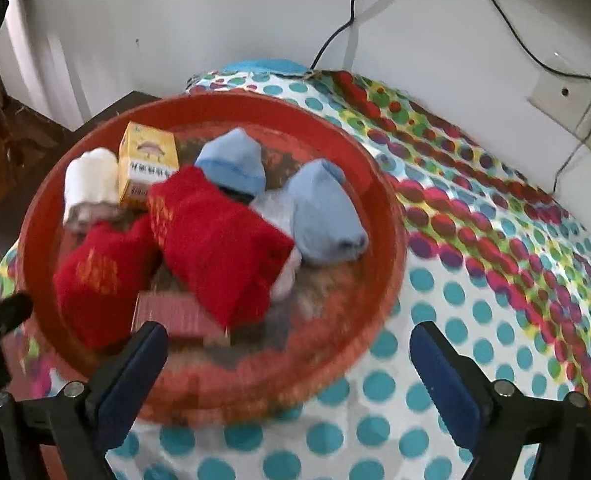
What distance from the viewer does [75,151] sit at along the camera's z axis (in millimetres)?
239

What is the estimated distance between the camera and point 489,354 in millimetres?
212

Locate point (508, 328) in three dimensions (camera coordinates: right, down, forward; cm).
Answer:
(20.1, 8.4, 22.8)

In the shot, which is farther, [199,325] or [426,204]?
[426,204]

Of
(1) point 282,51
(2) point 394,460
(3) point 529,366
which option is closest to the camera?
(2) point 394,460

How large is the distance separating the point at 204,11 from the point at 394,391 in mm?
600

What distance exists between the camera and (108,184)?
224 millimetres

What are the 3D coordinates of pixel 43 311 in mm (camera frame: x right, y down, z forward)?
(-191, 55, 169)

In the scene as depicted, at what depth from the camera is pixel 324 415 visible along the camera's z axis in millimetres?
179

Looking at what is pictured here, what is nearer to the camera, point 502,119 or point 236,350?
point 236,350

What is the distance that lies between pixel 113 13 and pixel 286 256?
760mm

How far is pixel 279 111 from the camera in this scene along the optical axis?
31.6 cm

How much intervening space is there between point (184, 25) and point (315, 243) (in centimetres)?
51.9

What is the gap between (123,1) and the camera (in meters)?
0.440

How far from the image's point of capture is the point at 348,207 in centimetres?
22.9

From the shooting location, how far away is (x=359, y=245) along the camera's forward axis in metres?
0.235

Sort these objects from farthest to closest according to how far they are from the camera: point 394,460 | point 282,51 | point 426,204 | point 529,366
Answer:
point 282,51 → point 426,204 → point 529,366 → point 394,460

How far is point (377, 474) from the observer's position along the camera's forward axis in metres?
0.156

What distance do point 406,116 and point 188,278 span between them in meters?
0.354

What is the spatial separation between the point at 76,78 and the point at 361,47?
0.975m

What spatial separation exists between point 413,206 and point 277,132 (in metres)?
0.171

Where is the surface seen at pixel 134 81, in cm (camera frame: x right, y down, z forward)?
(-40.9, -40.5, 62.3)

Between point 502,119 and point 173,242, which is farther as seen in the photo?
point 502,119
